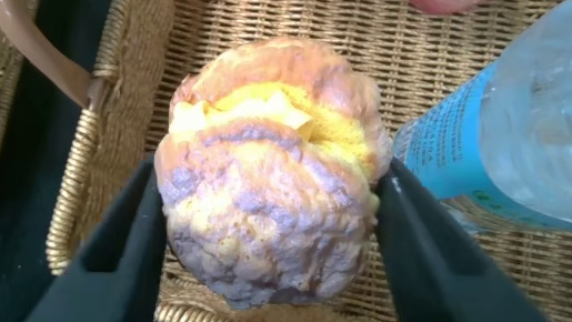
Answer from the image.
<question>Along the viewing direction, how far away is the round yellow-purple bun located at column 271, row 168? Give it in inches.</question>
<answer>3.2 inches.</answer>
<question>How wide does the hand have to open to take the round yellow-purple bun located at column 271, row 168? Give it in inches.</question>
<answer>2.4 inches.</answer>
